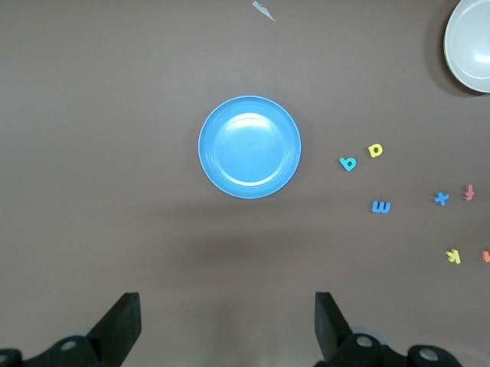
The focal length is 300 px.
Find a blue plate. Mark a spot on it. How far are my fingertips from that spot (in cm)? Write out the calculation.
Where the fingertips would meet: pixel (228, 298), depth ~ 16.4 cm
Blue plate: pixel (249, 138), depth ~ 58.6 cm
Forward = object depth - fingertip depth = 58.6 - 16.4 = 42.2 cm
Right of the fingertips ~ 1.4 cm
Down from the fingertips ~ -15.9 cm
Total distance = sqrt(forward**2 + right**2 + down**2) = sqrt(42.2**2 + 1.4**2 + (-15.9)**2) = 45.1 cm
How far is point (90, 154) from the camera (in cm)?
59.3
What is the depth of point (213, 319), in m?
0.656
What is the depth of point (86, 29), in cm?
55.5
